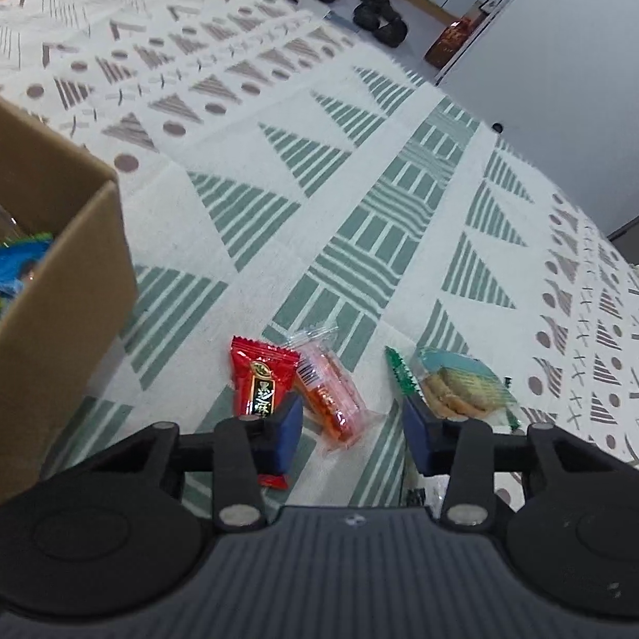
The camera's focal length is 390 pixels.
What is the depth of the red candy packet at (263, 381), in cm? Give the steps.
True size ≈ 2.7 cm
Opposite edges: (233, 375), (290, 388)
Size in pixels = √((290 - 233)² + (388 - 375)²) = 58 px
Distance = focal length × true size / size in pixels = 390 × 2.7 / 58 = 18.2 cm
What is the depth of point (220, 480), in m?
0.069
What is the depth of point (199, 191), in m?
0.212
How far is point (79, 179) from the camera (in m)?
0.092
